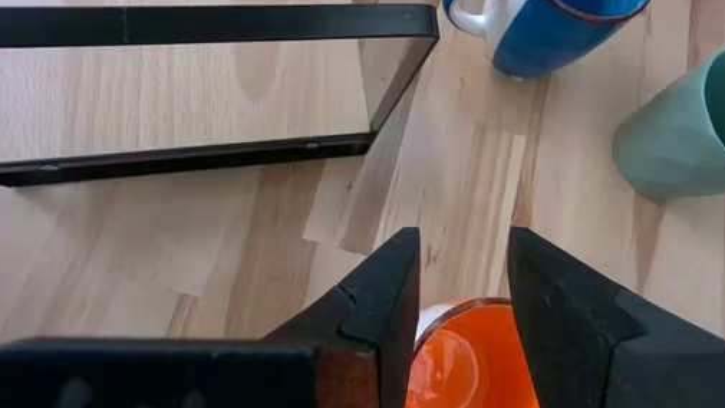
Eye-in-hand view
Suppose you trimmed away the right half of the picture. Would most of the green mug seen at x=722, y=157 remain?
no

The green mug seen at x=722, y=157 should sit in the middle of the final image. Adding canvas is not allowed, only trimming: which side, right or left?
left

